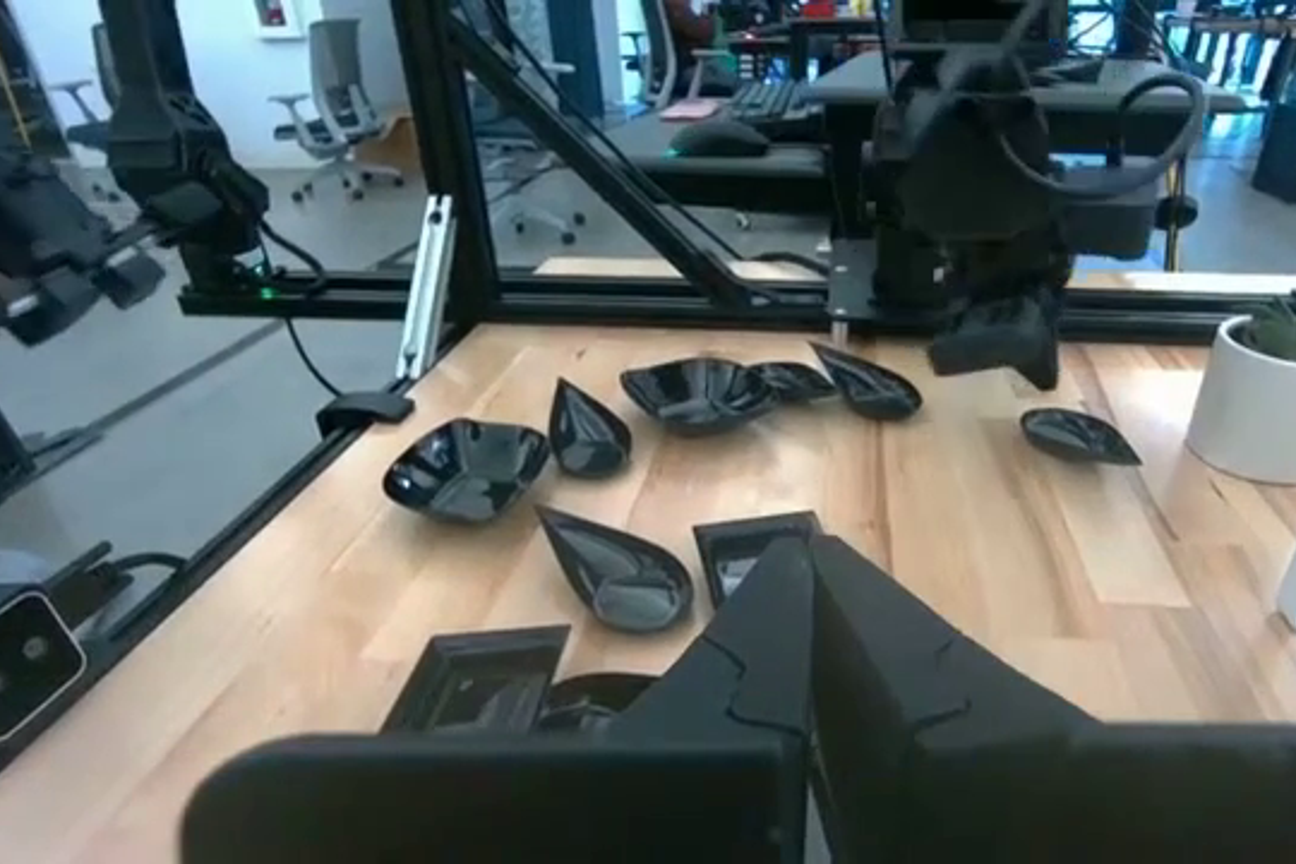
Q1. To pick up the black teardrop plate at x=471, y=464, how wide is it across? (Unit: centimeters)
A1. 7.4

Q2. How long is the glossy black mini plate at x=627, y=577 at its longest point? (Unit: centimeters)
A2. 6.7

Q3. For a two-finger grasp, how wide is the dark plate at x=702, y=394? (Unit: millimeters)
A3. 85

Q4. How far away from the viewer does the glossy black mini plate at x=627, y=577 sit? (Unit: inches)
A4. 14.2

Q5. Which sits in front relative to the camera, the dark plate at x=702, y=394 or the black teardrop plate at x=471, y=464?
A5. black teardrop plate

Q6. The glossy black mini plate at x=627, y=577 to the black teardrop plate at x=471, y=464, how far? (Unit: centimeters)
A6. 12.8

